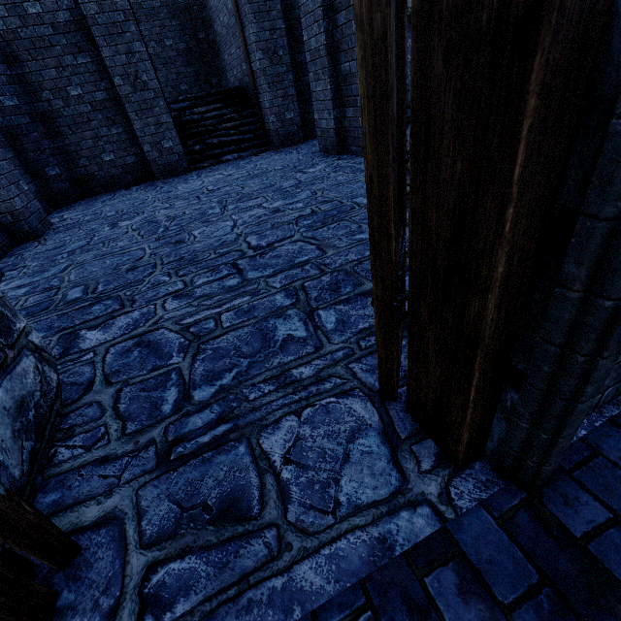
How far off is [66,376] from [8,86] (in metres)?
8.77

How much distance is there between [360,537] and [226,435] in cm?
84

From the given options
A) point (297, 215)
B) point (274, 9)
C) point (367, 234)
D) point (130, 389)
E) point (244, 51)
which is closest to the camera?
point (130, 389)

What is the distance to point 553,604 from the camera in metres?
0.99

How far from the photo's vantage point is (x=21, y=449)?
1612mm

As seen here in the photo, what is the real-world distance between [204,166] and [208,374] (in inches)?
356

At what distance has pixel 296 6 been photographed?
855 cm

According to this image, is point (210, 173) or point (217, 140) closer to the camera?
point (210, 173)

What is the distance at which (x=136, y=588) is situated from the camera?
1213 millimetres

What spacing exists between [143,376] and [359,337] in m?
1.56

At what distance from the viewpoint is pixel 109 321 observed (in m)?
2.93

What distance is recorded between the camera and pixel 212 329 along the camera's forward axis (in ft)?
8.31

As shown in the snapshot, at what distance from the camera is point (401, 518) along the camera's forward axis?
125 centimetres

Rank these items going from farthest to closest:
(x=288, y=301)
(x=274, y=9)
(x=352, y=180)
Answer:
(x=274, y=9)
(x=352, y=180)
(x=288, y=301)

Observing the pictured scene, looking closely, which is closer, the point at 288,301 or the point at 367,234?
the point at 288,301

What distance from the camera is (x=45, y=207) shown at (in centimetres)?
756

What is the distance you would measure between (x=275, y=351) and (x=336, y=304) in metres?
0.66

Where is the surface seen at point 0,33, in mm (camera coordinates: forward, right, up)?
(6770, -6759, 6040)

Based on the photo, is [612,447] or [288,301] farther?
[288,301]

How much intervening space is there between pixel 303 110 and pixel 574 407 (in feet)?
36.7

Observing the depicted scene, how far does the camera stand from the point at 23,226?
228 inches

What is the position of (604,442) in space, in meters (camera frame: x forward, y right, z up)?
(1.35, 1.27, -0.57)

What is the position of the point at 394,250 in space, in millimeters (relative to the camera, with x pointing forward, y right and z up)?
(1150, 311, 221)
